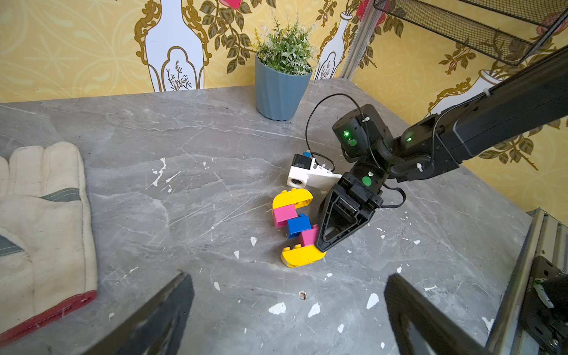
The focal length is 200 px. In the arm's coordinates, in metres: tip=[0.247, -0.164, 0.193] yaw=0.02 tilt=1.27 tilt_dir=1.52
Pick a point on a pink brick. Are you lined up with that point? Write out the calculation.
Pink brick: pixel (308, 236)
Where the gripper would land if it went straight down: (249, 342)
Offset right in the image ≈ 0.064 m
Offset up in the image ≈ 0.105 m
Image right, in the arm's axes = (cos(yaw), sin(yaw)) = (cos(0.02), sin(0.02)) = (1.000, 0.020)
Image up, in the arm's axes = (-sin(yaw), cos(yaw)) = (-0.020, 1.000)
Move = offset right × image right + offset up × image up = 0.064 × (1.000, 0.020) + 0.105 × (-0.020, 1.000) = (0.062, 0.106) m
Goal = tip + move = (0.247, -0.164) + (0.062, 0.106) = (0.309, -0.058) m
Length of the move = √(0.062² + 0.106²) = 0.123 m
Lined up (within 0.02 m)? 0.123 ≥ 0.02, so no
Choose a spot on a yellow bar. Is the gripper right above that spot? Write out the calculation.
Yellow bar: pixel (302, 256)
Where the gripper would land if it went straight down: (249, 342)
Offset right in the image ≈ 0.057 m
Offset up in the image ≈ 0.082 m
Image right, in the arm's axes = (cos(yaw), sin(yaw)) = (cos(0.02), sin(0.02)) = (1.000, 0.020)
Image up, in the arm's axes = (-sin(yaw), cos(yaw)) = (-0.020, 1.000)
Move = offset right × image right + offset up × image up = 0.057 × (1.000, 0.020) + 0.082 × (-0.020, 1.000) = (0.055, 0.083) m
Goal = tip + move = (0.247, -0.164) + (0.055, 0.083) = (0.302, -0.081) m
Length of the move = √(0.055² + 0.083²) = 0.100 m
Lined up (within 0.02 m)? 0.100 ≥ 0.02, so no
